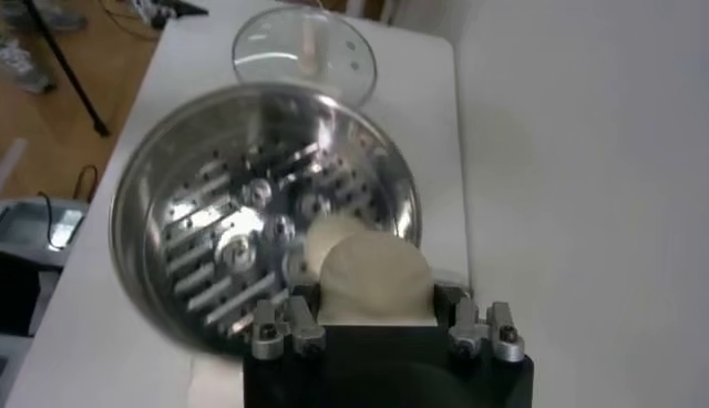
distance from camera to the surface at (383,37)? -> I'd say 78.1 cm.
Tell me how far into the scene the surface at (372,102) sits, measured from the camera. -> Its depth is about 70.3 cm.
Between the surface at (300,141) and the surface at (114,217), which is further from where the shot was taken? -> It's the surface at (300,141).
